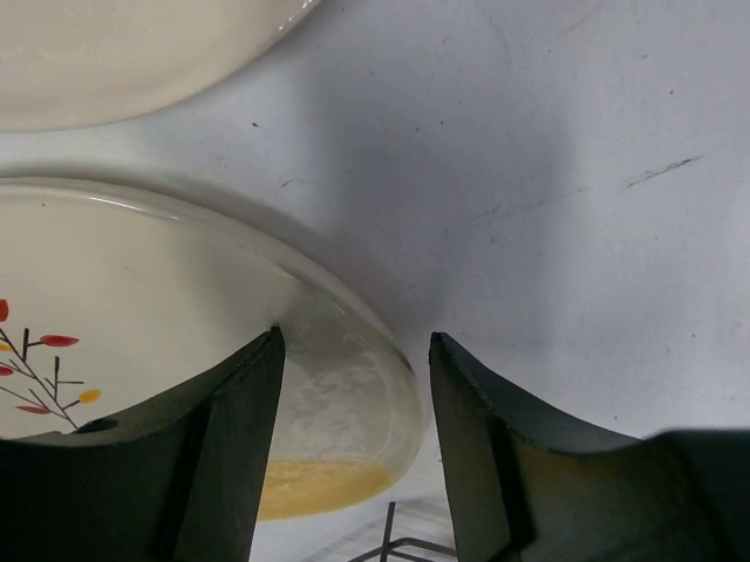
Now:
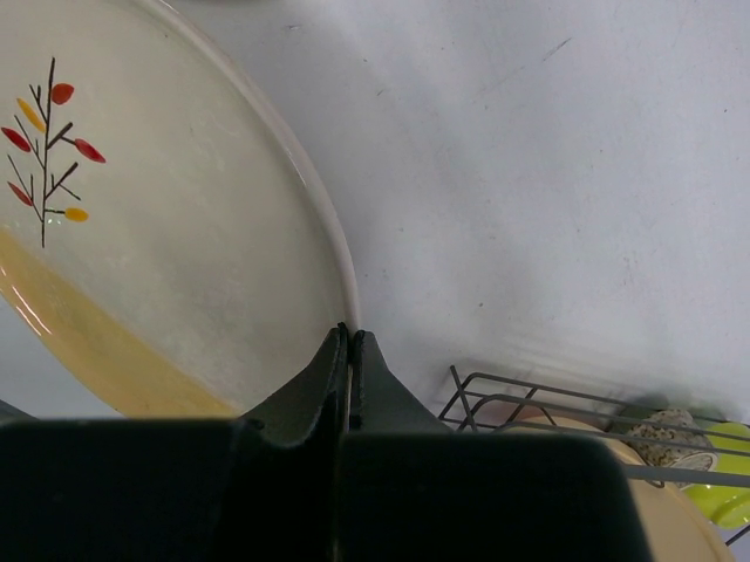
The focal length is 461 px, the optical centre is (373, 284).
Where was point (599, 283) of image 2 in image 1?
hidden
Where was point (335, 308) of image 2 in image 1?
moved
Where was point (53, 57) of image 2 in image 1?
out of view
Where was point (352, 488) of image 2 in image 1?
on the gripper
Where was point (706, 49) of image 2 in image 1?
out of view
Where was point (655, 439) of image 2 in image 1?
out of view
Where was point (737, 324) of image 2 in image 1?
out of view
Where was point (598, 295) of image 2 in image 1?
hidden
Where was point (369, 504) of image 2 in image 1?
on the gripper
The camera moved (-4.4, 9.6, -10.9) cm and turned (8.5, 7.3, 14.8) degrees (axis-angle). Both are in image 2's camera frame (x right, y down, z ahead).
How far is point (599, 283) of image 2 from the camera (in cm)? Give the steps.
Match in image 1: hidden, so can't triangulate
Estimated depth ~ 33.2 cm
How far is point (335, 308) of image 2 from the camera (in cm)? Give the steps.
Match in image 1: it moved, so can't triangulate
Estimated depth ~ 16.9 cm
